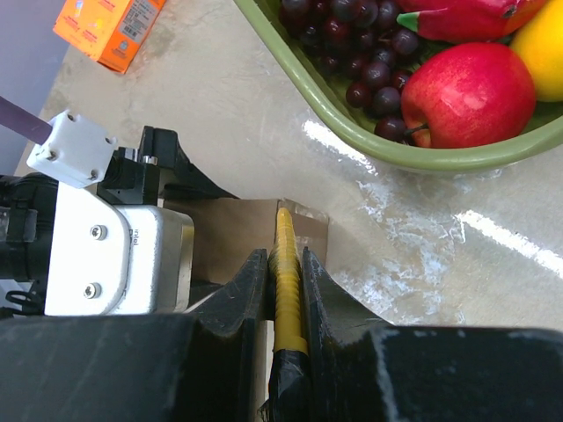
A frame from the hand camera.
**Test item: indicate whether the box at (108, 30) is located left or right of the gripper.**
I'm going with left.

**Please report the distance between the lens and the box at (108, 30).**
Depth: 41 cm.

